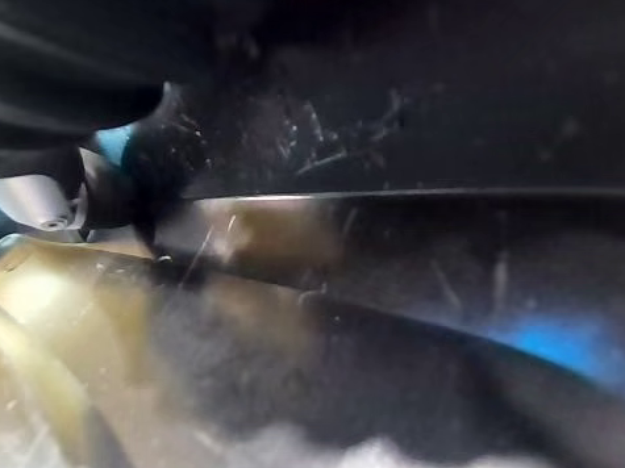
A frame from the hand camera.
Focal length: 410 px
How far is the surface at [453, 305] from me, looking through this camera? 8.7 centimeters
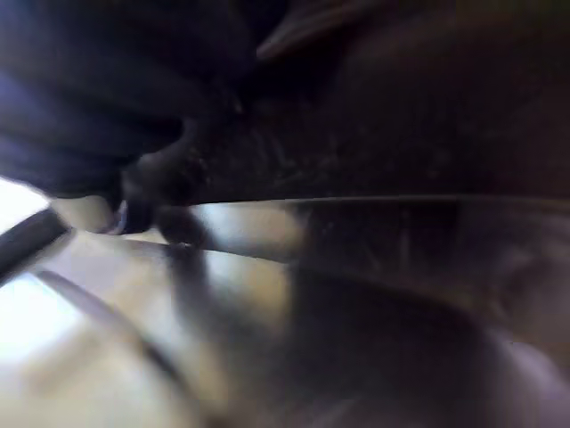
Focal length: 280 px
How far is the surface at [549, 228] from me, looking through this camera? 6.5 centimeters
